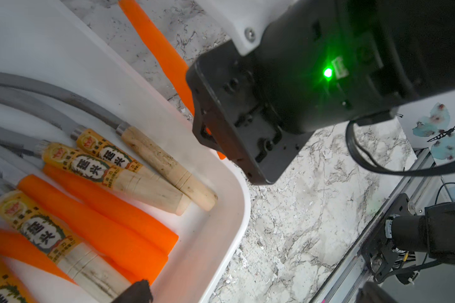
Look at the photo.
Q: Side offset from my fingertips to the yellow label @ column 43, row 230? Report lengths in inches. Count right as positive.
A: -6.9
Q: In which lateral direction, left or right, does the white tray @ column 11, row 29 sit relative to the gripper?
A: left
Q: how far forward along the gripper's pointing direction is the yellow label @ column 43, row 230 relative to the finger tips
Report lengths in inches.
A: 3.1
Q: Up or down relative to the camera picture to get the arm pointing at the white tray?
A: up
Q: Tell me how much farther the gripper must advance to line up with the white tray. Report lengths in inches.
A: 7.8
